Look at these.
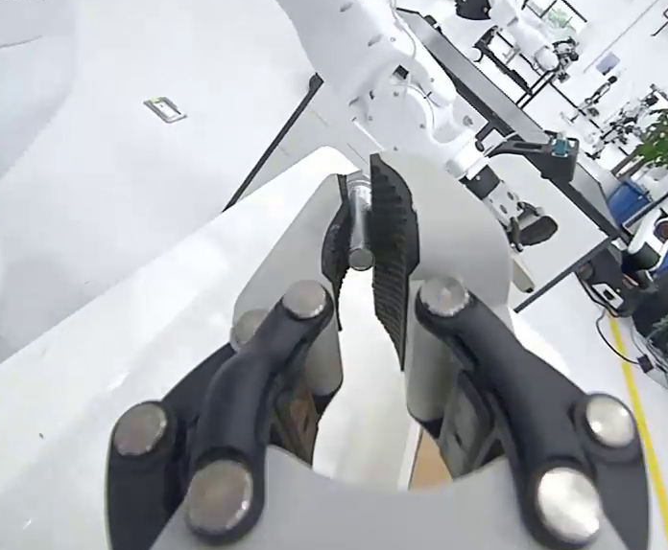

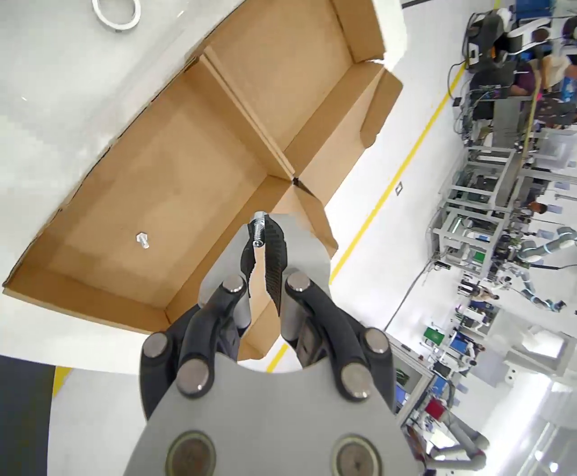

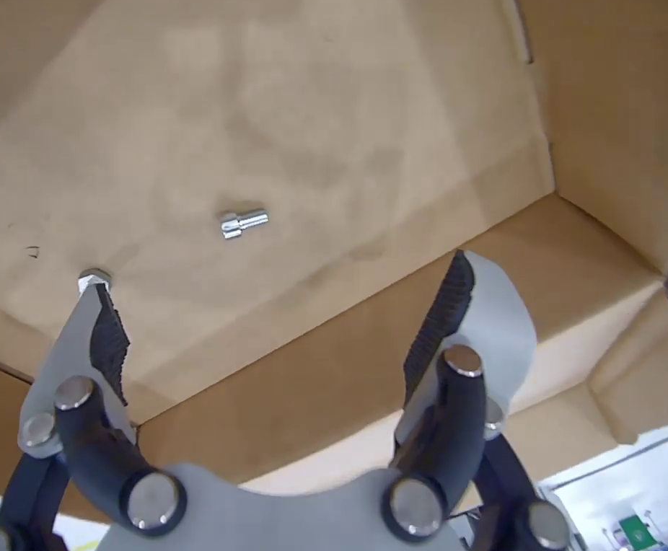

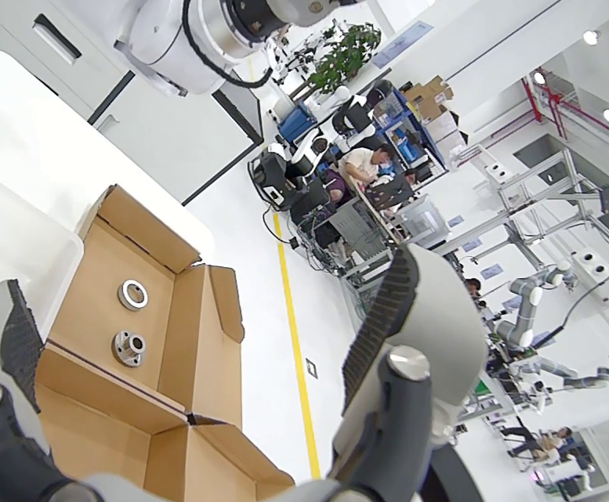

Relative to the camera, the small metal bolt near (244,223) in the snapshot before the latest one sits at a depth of 6.1 inches.
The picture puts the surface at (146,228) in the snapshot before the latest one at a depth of 5.9 inches.
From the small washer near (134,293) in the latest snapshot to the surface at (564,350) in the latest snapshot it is 248.1 inches.
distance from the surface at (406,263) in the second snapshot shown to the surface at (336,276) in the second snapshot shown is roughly 68.5 inches
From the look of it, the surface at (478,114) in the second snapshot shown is 114.9 inches from the camera.
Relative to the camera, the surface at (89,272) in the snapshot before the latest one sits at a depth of 6.1 inches.
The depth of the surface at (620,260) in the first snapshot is 131.1 inches.
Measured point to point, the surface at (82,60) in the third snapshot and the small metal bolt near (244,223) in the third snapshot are 3.3 inches apart.
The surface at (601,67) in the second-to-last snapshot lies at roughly 4.3 inches from the camera.
